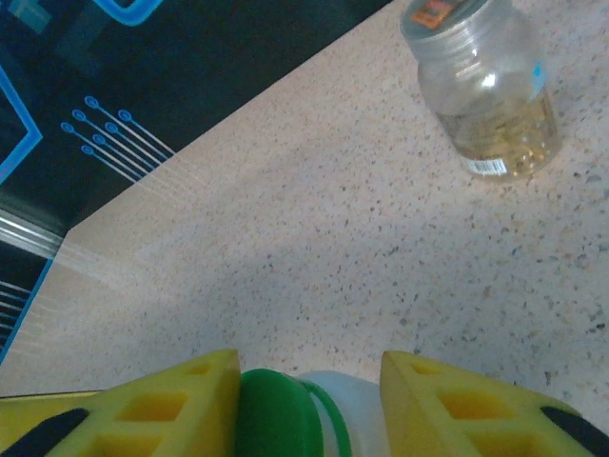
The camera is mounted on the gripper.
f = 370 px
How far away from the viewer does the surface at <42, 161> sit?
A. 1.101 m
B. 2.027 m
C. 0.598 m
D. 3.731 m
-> C
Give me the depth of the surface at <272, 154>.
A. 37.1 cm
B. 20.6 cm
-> A
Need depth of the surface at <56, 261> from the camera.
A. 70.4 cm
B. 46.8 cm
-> A
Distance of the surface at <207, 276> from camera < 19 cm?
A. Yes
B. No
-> B
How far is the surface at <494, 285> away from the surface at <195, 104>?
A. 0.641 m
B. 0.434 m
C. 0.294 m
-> B
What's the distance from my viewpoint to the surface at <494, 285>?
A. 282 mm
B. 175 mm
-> B
